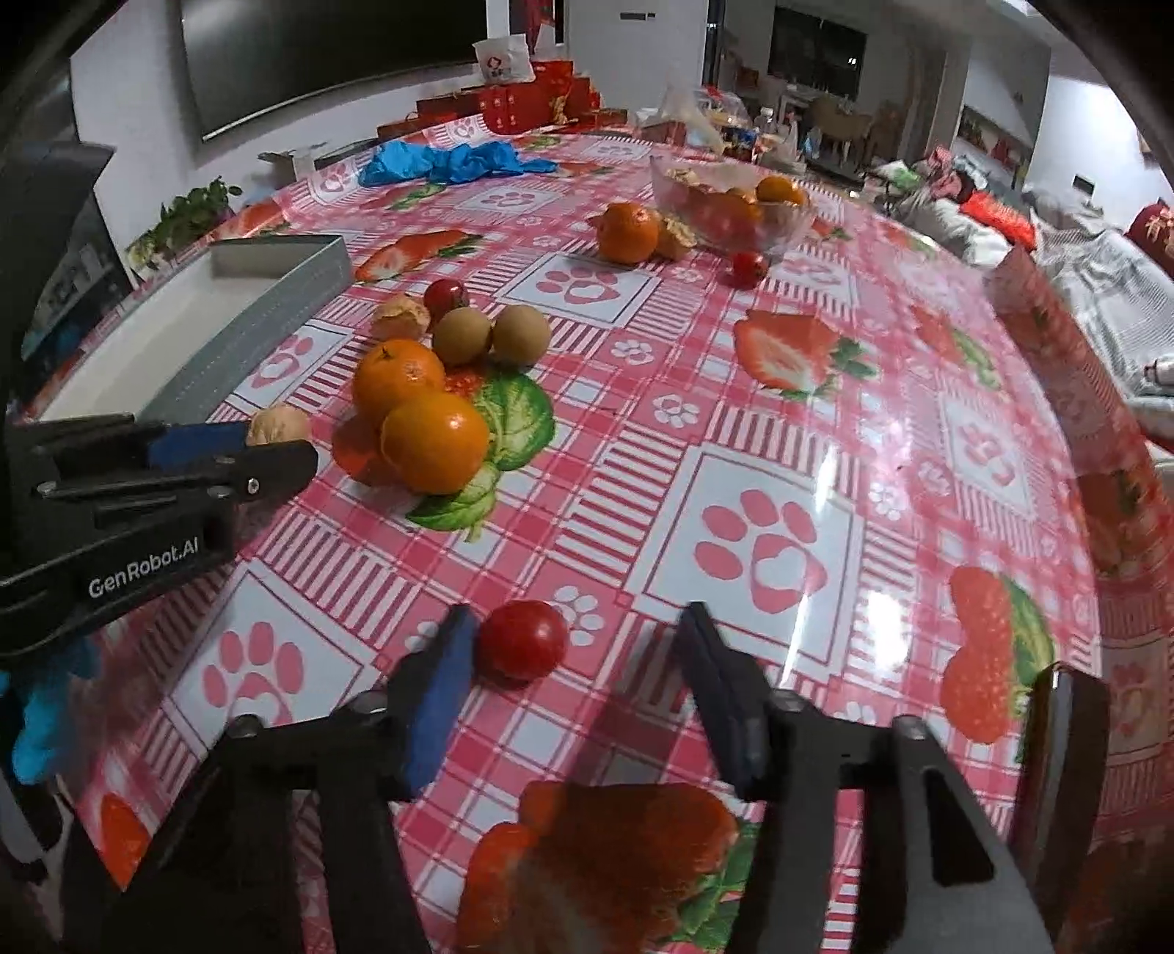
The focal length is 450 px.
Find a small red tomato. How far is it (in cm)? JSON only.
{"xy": [523, 637], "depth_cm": 10.7}
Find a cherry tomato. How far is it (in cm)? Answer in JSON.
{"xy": [748, 266], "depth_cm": 23.1}
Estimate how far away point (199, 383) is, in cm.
15.8
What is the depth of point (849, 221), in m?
0.355
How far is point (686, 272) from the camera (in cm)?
24.6
